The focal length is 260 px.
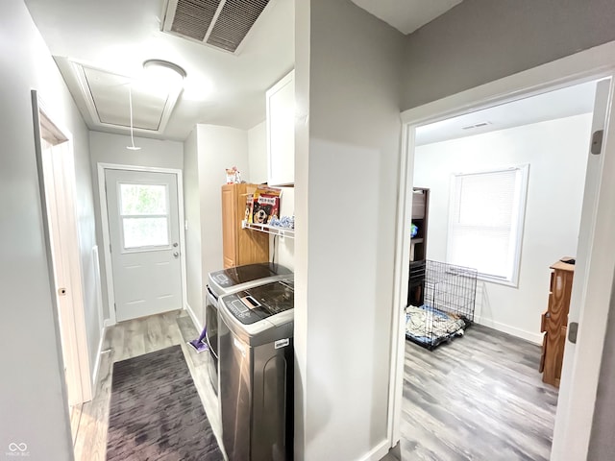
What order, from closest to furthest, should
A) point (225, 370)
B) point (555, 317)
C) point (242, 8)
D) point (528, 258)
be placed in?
point (242, 8), point (225, 370), point (555, 317), point (528, 258)

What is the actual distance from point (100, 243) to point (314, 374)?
10.6ft

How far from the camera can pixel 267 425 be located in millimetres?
1301

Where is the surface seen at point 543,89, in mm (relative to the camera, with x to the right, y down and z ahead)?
(880, -525, 960)

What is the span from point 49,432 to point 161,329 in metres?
2.21

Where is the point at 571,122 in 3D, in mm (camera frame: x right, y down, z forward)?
(2614, -1071, 2549)

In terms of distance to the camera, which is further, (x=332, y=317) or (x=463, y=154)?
(x=463, y=154)

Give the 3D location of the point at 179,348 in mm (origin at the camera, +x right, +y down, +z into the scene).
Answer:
(-1393, 1278, 2793)

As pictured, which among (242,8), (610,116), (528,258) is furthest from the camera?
(528,258)

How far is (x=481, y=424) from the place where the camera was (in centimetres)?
183

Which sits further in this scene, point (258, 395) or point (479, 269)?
point (479, 269)

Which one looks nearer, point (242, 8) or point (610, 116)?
point (610, 116)

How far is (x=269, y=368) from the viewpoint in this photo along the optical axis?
4.20 ft

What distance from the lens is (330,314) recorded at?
128 centimetres

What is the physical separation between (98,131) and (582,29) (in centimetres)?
401

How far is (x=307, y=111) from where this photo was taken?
3.64ft

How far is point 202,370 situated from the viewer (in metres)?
2.42

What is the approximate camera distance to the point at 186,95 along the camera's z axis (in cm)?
202

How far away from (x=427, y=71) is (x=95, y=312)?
11.2 feet

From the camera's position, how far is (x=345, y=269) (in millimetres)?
1304

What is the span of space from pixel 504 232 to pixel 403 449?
105 inches

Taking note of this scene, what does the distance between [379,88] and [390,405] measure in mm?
1859

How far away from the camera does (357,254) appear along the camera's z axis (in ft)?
4.39
